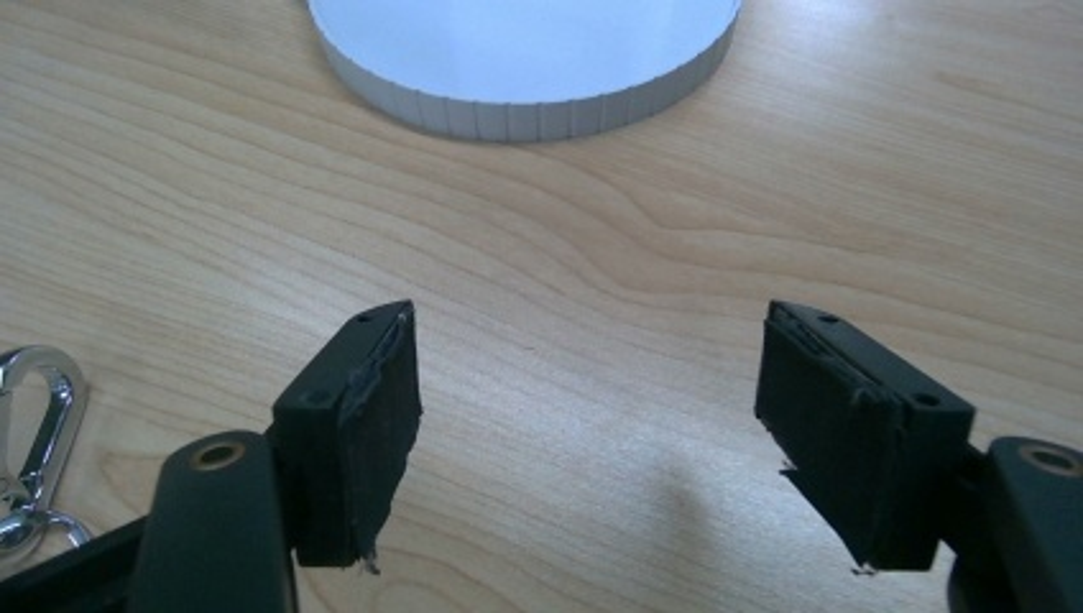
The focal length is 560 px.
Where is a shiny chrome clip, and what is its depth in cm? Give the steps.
Position in the image: (29, 489)
Edges: (44, 348), (44, 532)
Size in pixels = 532 - 348 = 184 px
Physical size ≈ 4.2 cm
Depth = focal length × physical size / size in pixels = 560 × 4.2 / 184 = 12.8 cm
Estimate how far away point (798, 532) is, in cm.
12.4
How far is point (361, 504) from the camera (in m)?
0.069
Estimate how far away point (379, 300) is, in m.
0.156
